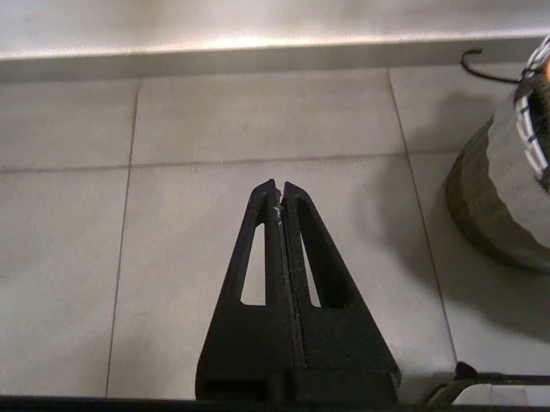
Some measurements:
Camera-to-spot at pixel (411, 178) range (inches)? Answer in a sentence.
The spot at pixel (411, 178) sits about 30.9 inches away.

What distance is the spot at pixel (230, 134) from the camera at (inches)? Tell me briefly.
31.9 inches or so.

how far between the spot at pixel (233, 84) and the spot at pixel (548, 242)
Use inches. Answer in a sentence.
I get 26.0 inches.

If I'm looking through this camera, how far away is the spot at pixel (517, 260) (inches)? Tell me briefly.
24.7 inches.

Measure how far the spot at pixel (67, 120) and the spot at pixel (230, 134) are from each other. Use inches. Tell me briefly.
Just about 14.7 inches.

